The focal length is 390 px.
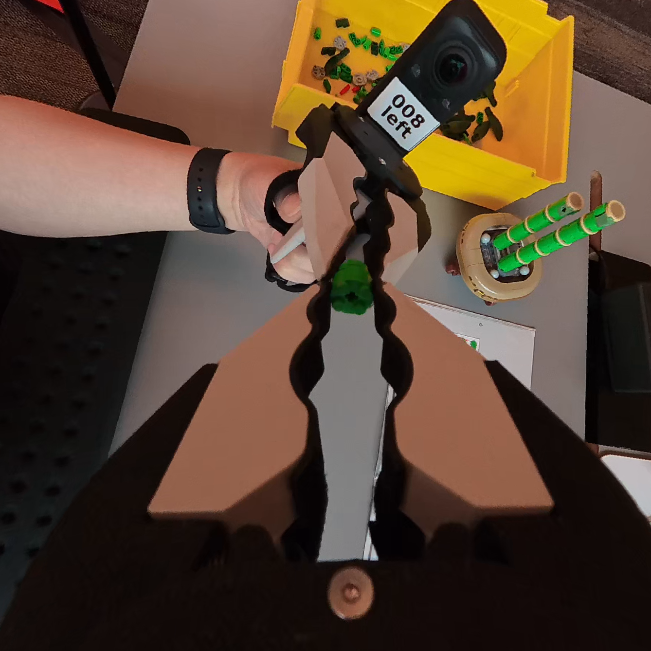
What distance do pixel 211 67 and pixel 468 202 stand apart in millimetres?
322

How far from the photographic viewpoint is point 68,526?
0.066 meters

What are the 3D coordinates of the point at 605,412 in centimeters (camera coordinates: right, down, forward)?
(35.1, 10.8, 46.1)

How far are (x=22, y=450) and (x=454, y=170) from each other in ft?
1.493

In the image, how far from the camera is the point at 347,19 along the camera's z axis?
462 millimetres

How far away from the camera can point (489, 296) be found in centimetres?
40.4

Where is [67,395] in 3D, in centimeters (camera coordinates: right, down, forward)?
(-20.3, 5.5, 33.3)

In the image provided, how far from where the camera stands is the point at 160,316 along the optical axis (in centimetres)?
37.6

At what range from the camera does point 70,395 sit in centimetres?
33.3

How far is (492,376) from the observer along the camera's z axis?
3.46 inches

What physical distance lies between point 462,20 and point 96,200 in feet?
0.907

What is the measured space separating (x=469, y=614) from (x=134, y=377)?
367 millimetres

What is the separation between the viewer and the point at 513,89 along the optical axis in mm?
484

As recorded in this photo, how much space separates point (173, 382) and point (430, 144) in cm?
32.6

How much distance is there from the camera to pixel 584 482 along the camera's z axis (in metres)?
0.064

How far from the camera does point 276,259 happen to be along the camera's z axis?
0.675 ft

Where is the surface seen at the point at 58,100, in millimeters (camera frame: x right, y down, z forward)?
(-695, -597, 1090)

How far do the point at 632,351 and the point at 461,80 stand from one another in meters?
0.406
